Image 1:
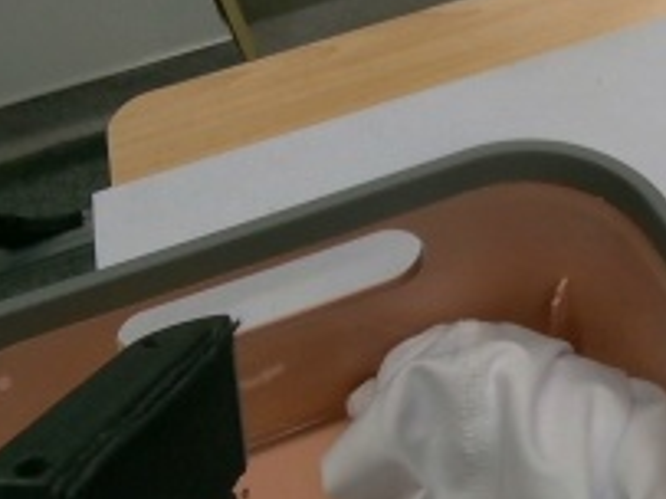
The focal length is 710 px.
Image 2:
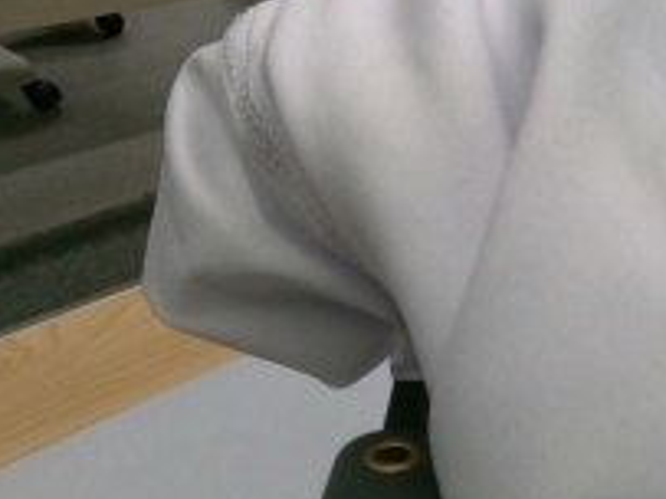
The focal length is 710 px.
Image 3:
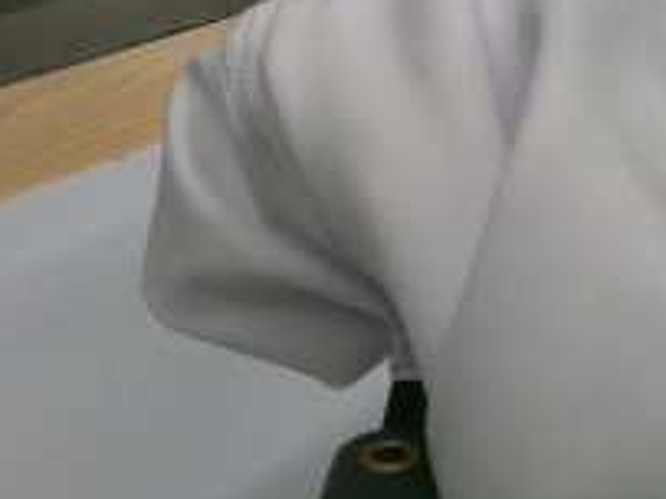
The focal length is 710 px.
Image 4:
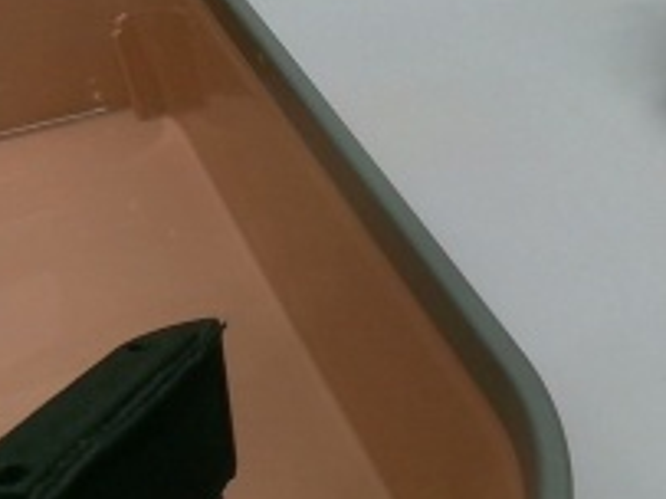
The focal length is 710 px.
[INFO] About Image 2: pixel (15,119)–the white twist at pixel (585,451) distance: 70.0 inches
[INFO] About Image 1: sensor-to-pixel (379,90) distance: 15.3 inches
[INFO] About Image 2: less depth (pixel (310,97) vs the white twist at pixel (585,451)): the white twist at pixel (585,451)
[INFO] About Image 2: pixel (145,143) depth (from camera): 63.7 inches
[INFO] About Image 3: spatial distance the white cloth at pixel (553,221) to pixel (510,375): 0.6 inches
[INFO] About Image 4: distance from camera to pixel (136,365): 3.3 inches
